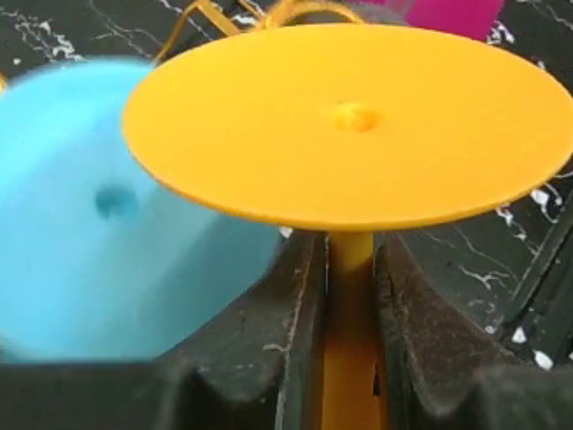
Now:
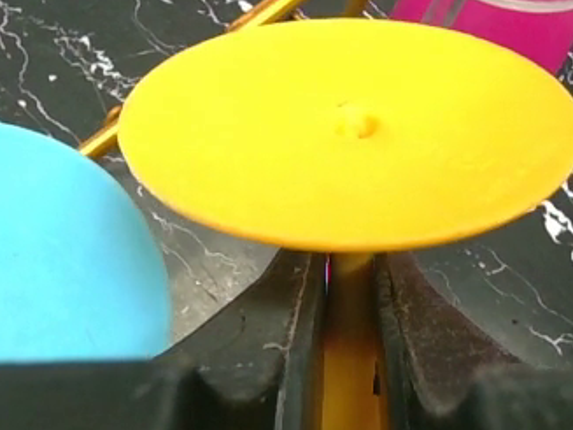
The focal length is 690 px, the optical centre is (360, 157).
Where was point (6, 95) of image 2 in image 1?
out of view
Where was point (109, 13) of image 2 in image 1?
out of view
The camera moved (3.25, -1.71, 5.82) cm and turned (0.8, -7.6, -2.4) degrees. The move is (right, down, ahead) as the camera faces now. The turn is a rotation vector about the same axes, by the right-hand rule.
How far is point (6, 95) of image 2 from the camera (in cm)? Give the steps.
In image 1: out of view, so can't triangulate
Depth ~ 46.1 cm
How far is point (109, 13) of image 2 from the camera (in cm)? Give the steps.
In image 1: out of view, so can't triangulate
Depth ~ 50.3 cm
